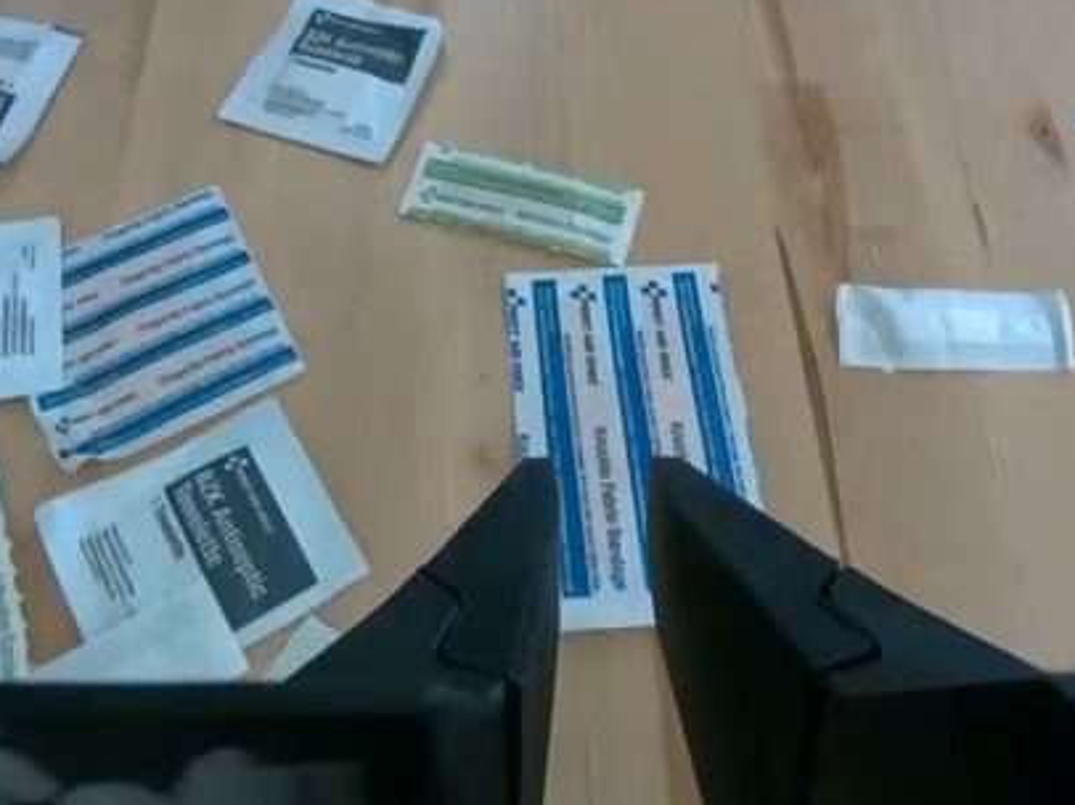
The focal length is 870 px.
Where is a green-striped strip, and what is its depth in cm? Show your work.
Pixel: (522, 199)
Edge pixels: (415, 177), (634, 230)
Apparent span = √((634 - 415)² + (230 - 177)²) = 225 px
Real span ≈ 6.0 cm
Distance from the camera = focal length · real span / apparent span = 870 · 6.0 / 225 = 23.2 cm
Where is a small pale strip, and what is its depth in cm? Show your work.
Pixel: (957, 327)
Edge pixels: (838, 328), (1073, 328)
Apparent span = 1073 - 838 = 235 px
Real span ≈ 6.0 cm
Distance from the camera = focal length · real span / apparent span = 870 · 6.0 / 235 = 22.2 cm
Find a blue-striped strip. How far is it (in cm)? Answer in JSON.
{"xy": [607, 427], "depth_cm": 20.0}
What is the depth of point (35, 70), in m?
0.24
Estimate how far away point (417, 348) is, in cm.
20.9
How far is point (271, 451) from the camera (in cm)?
19.5
